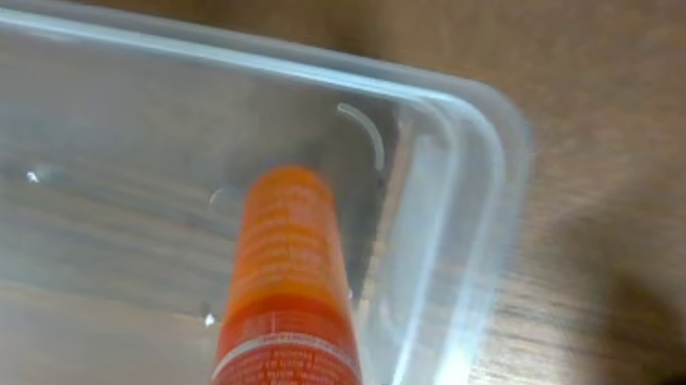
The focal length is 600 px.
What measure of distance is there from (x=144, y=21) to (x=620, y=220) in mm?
215

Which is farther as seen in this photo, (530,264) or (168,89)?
(530,264)

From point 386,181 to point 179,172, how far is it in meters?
0.088

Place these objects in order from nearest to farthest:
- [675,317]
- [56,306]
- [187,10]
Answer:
[187,10] < [56,306] < [675,317]

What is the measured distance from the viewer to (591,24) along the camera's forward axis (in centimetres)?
25.2

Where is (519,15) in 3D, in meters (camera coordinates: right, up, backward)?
(0.067, 0.069, -0.249)

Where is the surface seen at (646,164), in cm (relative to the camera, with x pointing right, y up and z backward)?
(12.3, 1.1, -26.6)

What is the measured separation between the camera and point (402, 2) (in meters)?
0.243

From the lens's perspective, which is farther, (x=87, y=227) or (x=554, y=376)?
(x=554, y=376)

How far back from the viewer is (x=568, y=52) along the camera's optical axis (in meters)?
0.254

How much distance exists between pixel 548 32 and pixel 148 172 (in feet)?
0.561

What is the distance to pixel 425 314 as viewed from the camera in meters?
0.273

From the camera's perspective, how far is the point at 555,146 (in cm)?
26.1

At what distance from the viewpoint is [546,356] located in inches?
11.10

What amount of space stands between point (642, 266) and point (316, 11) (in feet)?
0.578

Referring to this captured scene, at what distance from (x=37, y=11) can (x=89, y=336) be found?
0.474 feet

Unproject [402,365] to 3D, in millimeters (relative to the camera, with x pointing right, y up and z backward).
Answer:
(27, -79, -277)

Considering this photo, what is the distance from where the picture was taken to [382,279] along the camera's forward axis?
0.267 meters

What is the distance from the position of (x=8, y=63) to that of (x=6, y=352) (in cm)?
13.4

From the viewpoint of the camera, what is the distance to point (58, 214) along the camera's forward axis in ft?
0.815

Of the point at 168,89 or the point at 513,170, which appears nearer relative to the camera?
the point at 168,89

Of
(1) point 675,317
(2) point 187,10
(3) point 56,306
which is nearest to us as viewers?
(2) point 187,10

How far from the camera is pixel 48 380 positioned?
0.869 ft
